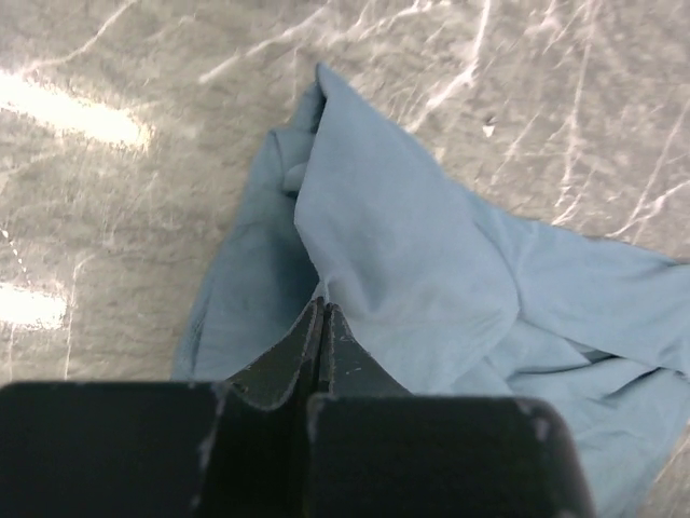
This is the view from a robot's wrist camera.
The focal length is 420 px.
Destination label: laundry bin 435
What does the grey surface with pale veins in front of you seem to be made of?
Marble or similar stone

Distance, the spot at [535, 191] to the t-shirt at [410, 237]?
approx. 14.0 cm

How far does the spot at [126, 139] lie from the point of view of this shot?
approx. 20.4 cm

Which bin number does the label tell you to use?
The label says to use laundry bin 435.

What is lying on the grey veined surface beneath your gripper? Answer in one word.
Cloth

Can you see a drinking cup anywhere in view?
No, no cup

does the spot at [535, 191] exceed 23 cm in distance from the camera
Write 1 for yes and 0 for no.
1

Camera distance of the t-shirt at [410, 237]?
approx. 25.5 cm

